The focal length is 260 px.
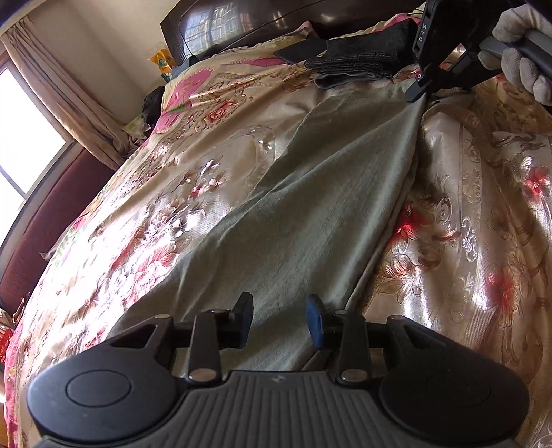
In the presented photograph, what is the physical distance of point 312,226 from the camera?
0.609 ft

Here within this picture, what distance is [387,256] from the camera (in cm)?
14.9

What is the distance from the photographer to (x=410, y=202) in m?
0.17

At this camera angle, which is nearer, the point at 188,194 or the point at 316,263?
the point at 316,263

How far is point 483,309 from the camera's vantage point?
9.0cm

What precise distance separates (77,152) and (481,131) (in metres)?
2.57

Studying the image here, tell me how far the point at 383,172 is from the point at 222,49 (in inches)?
52.20

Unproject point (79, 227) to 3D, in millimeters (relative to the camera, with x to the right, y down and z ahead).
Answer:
(-863, -50, 874)

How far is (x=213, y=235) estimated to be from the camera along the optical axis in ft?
0.69

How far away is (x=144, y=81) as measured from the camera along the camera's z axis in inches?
71.92

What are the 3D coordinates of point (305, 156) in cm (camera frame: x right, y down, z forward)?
(2.7, -8.3, 24.8)

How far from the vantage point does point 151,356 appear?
0.06 metres

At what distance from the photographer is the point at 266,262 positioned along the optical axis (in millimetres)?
187

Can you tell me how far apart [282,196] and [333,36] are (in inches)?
35.38

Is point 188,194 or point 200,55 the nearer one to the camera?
point 188,194

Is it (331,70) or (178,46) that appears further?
(178,46)

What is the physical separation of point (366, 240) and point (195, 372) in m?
0.13

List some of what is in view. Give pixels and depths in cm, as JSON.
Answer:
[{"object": "dark headboard", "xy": [276, 20], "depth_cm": 78.9}, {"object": "floral bedspread", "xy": [483, 214], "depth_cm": 11.4}, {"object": "grey-green pants", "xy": [310, 214], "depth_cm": 19.3}]
